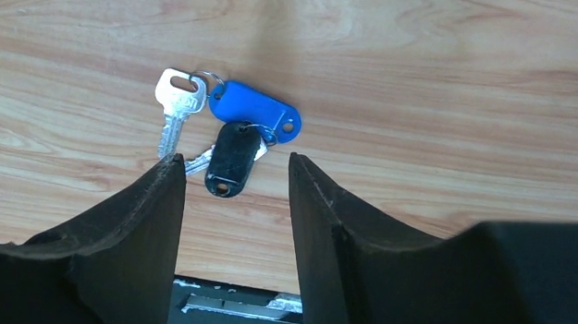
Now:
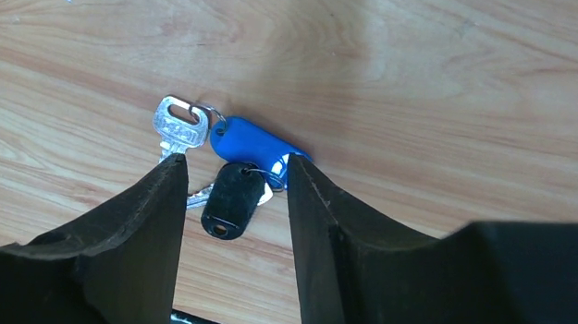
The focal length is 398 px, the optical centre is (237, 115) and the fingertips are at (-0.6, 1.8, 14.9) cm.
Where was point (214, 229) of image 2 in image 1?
[216, 188]
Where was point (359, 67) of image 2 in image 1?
[331, 27]
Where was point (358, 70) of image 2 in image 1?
[330, 30]
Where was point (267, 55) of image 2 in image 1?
[254, 24]
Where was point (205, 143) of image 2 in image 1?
[205, 108]
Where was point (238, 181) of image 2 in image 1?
[236, 139]
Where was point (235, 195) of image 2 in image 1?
[234, 153]
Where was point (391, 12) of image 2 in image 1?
out of view
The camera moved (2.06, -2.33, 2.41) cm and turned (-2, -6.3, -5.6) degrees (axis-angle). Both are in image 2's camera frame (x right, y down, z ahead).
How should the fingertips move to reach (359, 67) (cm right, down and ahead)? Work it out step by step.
Match in image 1: (331, 27)
Lens distortion: small
Corrected for the turn = (331, 27) rotated by (2, 6.3, 5.6) degrees = (389, 21)
Disparity in y = 21 - 67 = -46 px
Pixels from centre = 21 - 115 = -94 px
Depth = (focal length * move down - pixels from centre * move ahead) / disparity = (398 * (-2.33) - (-94) * 2.41) / (-46) = (-927.34 - (-226.54)) / (-46) = -700.8 / (-46) = 15.2 cm
Right of the camera = (x - centre x) * depth / focal length = (359 - 237) * 15.2 / 398 = 4.7 cm
Down from the camera = (y - centre y) * depth / focal length = (67 - 115) * 15.2 / 398 = -1.8 cm
From the fingertips = (right, down, depth) - fingertips = (4.7, -1.8, 15.2) - (-0.6, 1.8, 14.9) = (5.3, -3.6, 0.3) cm
Between the fingers? no
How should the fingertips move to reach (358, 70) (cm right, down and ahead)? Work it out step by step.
Match in image 1: (330, 30)
Lens distortion: small
Corrected for the turn = (330, 30) rotated by (2, 6.3, 5.6) degrees = (387, 24)
Disparity in y = 24 - 70 = -46 px
Pixels from centre = 24 - 115 = -91 px
Depth = (focal length * move down - pixels from centre * move ahead) / disparity = (398 * (-2.33) - (-91) * 2.41) / (-46) = (-927.34 - (-219.31)) / (-46) = -708.03 / (-46) = 15.4 cm
Right of the camera = (x - centre x) * depth / focal length = (358 - 237) * 15.4 / 398 = 4.7 cm
Down from the camera = (y - centre y) * depth / focal length = (70 - 115) * 15.4 / 398 = -1.7 cm
From the fingertips = (right, down, depth) - fingertips = (4.7, -1.7, 15.4) - (-0.6, 1.8, 14.9) = (5.3, -3.5, 0.5) cm
Between the fingers? no
